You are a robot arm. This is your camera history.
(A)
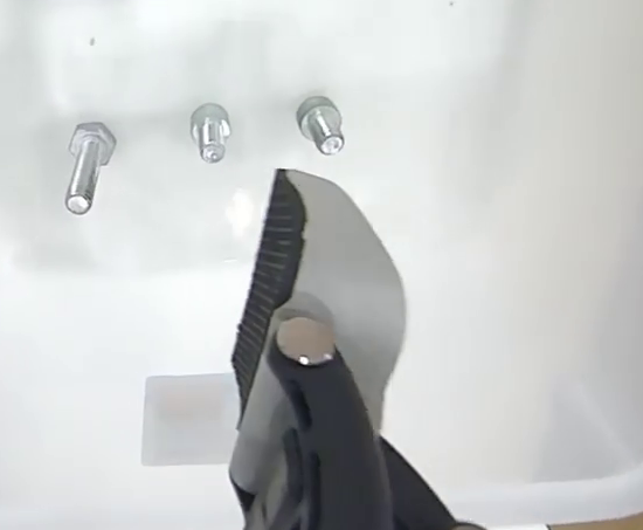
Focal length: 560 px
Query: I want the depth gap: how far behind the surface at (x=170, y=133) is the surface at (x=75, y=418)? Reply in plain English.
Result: The front-to-back separation from the surface at (x=170, y=133) back to the surface at (x=75, y=418) is 0.082 metres.
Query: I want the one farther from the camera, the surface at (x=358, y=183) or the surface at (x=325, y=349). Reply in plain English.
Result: Between the surface at (x=358, y=183) and the surface at (x=325, y=349), the one lying at greater depth is the surface at (x=358, y=183).
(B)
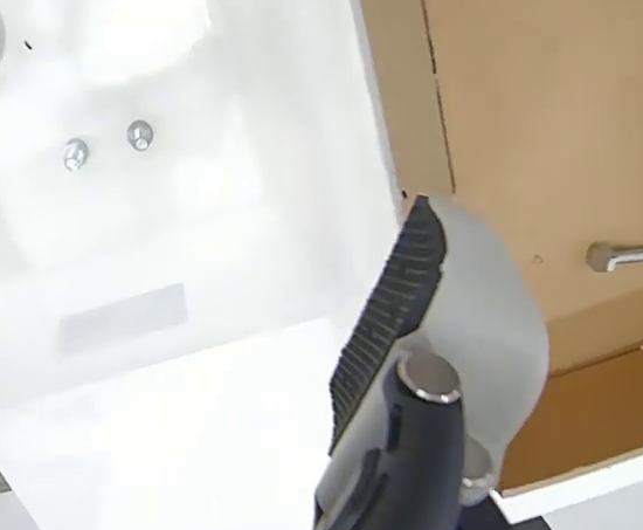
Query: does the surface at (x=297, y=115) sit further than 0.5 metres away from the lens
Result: no
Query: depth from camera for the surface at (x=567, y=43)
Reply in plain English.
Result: From the lens, the surface at (x=567, y=43) is about 0.305 metres away.
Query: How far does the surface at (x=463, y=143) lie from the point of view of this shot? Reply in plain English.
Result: From the lens, the surface at (x=463, y=143) is about 0.313 metres away.
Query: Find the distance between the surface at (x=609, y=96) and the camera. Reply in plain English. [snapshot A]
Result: The camera is separated from the surface at (x=609, y=96) by 0.200 metres.
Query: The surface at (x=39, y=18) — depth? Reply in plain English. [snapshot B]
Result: The camera's distance to the surface at (x=39, y=18) comes out to 0.222 metres.
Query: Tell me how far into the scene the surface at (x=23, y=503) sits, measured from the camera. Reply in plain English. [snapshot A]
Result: The surface at (x=23, y=503) appears at a camera distance of 0.140 metres.
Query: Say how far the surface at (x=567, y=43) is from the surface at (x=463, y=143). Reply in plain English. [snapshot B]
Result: The direct distance between the surface at (x=567, y=43) and the surface at (x=463, y=143) works out to 0.066 metres.
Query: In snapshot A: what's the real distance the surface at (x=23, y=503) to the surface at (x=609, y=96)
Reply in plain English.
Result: distance from the surface at (x=23, y=503) to the surface at (x=609, y=96) is roughly 0.213 metres
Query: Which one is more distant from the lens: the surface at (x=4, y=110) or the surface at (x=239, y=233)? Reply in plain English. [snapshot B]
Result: Of the surface at (x=4, y=110) and the surface at (x=239, y=233), the camera is farther from the surface at (x=239, y=233).
